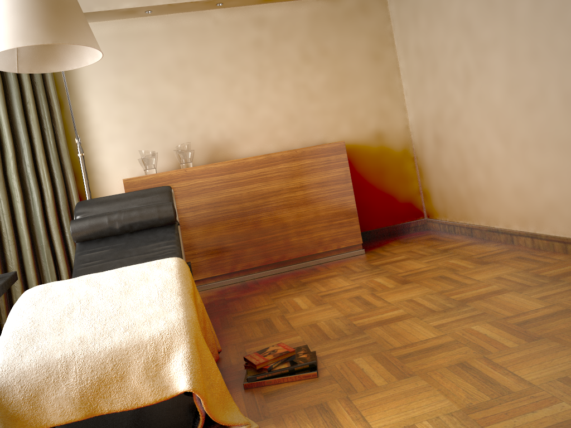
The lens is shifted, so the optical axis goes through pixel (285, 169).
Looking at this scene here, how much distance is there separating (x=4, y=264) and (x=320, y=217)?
2.20m

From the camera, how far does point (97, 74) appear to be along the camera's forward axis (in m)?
3.87

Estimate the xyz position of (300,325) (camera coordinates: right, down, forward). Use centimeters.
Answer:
(7, 77, 244)

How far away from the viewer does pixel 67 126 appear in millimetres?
3816

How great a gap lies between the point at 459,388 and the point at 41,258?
2.86m

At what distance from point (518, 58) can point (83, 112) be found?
311 centimetres

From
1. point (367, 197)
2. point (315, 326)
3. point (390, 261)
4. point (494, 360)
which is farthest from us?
point (367, 197)

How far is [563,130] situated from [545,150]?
0.62ft

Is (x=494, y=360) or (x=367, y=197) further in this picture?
(x=367, y=197)

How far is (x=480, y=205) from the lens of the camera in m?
3.59

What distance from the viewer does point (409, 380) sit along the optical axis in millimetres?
1673

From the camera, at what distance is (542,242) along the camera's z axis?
9.91 ft

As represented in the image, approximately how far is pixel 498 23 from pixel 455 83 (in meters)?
0.63

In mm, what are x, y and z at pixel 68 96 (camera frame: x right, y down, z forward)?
(-1332, -448, 3021)

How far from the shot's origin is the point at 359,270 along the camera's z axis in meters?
3.33

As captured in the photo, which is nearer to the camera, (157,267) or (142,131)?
(157,267)

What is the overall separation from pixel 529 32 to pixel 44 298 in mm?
2791

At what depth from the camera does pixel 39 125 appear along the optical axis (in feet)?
11.4

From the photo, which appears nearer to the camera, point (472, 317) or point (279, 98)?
point (472, 317)

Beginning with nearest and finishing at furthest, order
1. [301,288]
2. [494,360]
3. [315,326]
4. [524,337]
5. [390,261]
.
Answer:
[494,360] → [524,337] → [315,326] → [301,288] → [390,261]

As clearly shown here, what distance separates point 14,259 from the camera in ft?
10.6

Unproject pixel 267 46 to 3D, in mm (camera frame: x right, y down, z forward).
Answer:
(-153, -1042, 4166)

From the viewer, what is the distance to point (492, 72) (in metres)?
3.21
